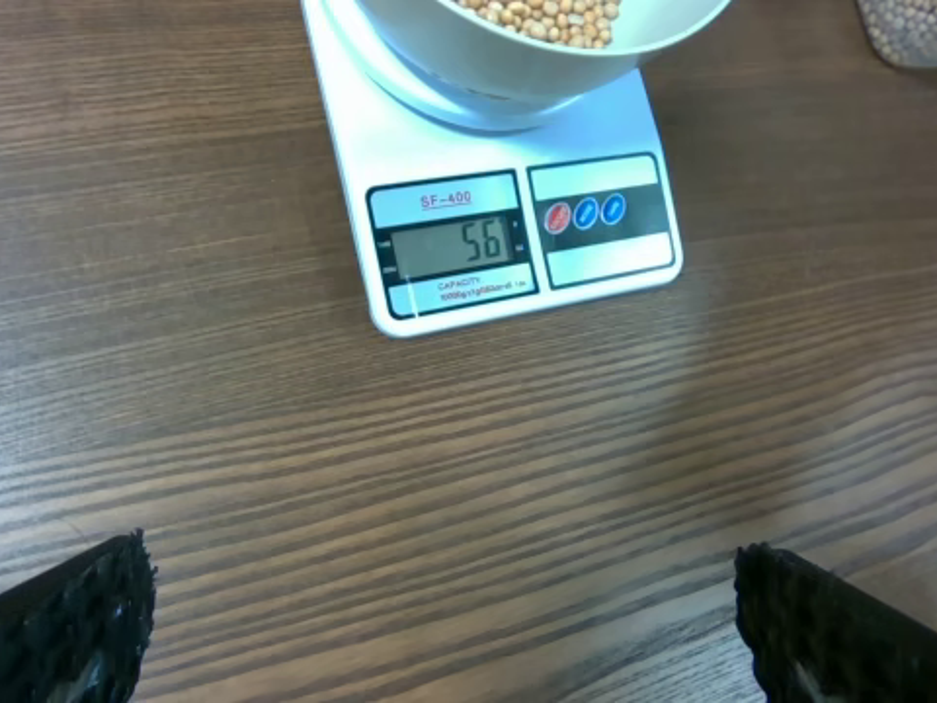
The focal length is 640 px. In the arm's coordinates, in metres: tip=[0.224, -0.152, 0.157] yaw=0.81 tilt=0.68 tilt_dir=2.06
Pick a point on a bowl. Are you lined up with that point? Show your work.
Bowl: at (473, 55)
Spot straight below the gripper: (354, 510)
Error right in the picture ≈ 0.026 m
Error up in the picture ≈ 0.151 m
Picture right, in the arm's axes = (cos(yaw), sin(yaw)) = (cos(0.81), sin(0.81)) = (0.689, 0.724)
Picture up, in the arm's axes = (-sin(yaw), cos(yaw)) = (-0.724, 0.689)
Move = error right × picture right + error up × picture up = 0.026 × (0.689, 0.724) + 0.151 × (-0.724, 0.689) = (-0.091, 0.123) m
New position = tip + move = (0.224, -0.152) + (-0.091, 0.123) = (0.133, -0.029) m
Length of the move = √((-0.091)² + 0.123²) = 0.153 m
Lined up (within 0.02 m)? 0.153 ≥ 0.02, so no
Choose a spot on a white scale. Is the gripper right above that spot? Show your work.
White scale: at (512, 223)
Spot straight below the gripper: (354, 510)
Error right in the picture ≈ 0.062 m
Error up in the picture ≈ 0.122 m
Picture right, in the arm's axes = (cos(yaw), sin(yaw)) = (cos(0.81), sin(0.81)) = (0.689, 0.724)
Picture up, in the arm's axes = (-sin(yaw), cos(yaw)) = (-0.724, 0.689)
Move = error right × picture right + error up × picture up = 0.062 × (0.689, 0.724) + 0.122 × (-0.724, 0.689) = (-0.046, 0.129) m
New position = tip + move = (0.224, -0.152) + (-0.046, 0.129) = (0.178, -0.023) m
Length of the move = √((-0.046)² + 0.129²) = 0.137 m
Lined up (within 0.02 m)? 0.137 ≥ 0.02, so no
